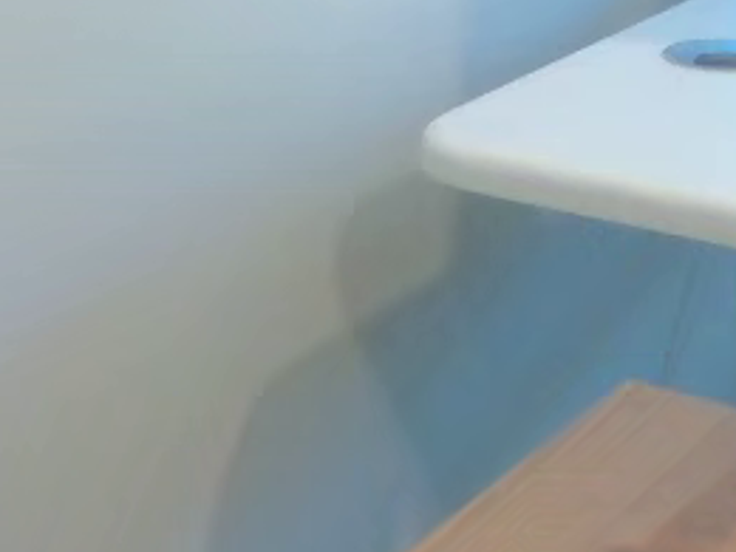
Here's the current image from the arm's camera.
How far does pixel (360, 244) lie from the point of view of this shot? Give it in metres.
1.040
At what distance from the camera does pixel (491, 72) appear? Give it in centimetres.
111.7
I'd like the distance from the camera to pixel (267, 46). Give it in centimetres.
91.5
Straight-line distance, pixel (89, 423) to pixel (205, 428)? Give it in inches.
4.0
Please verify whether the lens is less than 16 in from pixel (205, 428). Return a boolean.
false
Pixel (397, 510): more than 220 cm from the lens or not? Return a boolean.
false
